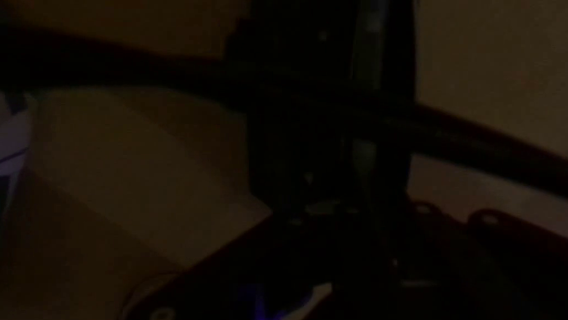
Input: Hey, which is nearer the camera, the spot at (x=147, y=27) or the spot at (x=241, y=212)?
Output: spot at (x=147, y=27)
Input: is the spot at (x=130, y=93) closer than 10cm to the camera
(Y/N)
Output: N
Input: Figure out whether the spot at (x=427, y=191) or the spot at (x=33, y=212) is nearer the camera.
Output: spot at (x=33, y=212)
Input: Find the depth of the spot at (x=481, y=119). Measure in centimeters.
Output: 30.5
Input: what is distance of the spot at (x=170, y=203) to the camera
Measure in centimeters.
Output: 28.2
